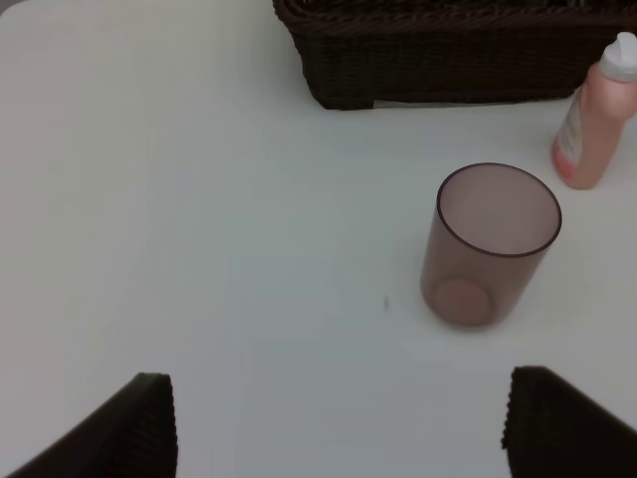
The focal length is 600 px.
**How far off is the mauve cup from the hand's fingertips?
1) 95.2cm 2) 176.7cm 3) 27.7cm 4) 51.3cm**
3

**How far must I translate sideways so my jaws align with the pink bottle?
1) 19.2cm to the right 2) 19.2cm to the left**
1

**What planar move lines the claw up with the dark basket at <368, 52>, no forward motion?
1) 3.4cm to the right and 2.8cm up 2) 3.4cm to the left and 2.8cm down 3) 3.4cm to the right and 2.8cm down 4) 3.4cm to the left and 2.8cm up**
1

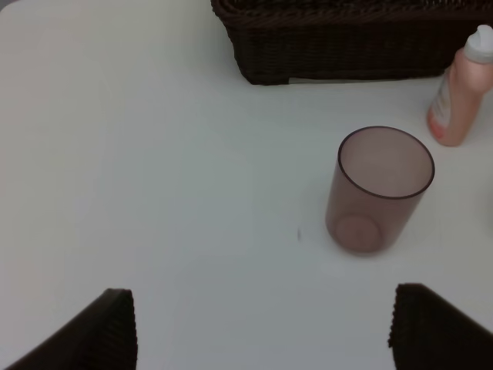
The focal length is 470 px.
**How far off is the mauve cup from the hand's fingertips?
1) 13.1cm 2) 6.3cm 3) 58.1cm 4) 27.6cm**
4

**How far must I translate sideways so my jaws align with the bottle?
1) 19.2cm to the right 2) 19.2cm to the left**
1

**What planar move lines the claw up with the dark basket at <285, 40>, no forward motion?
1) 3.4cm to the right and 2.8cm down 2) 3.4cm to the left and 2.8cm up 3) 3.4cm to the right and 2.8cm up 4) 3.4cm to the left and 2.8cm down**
3

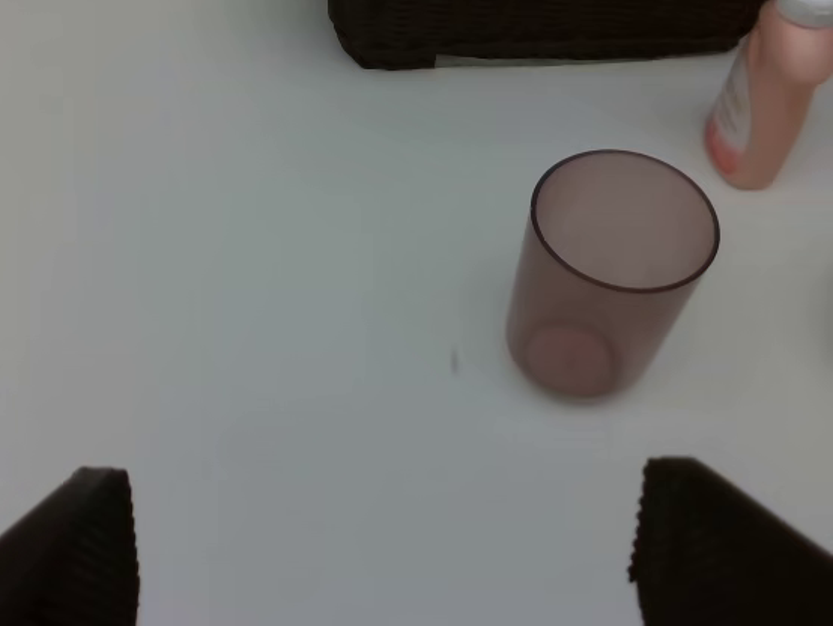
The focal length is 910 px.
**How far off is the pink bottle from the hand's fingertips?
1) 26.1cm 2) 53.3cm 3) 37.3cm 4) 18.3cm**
3

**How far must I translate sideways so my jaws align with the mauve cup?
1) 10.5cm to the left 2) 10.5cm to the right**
2

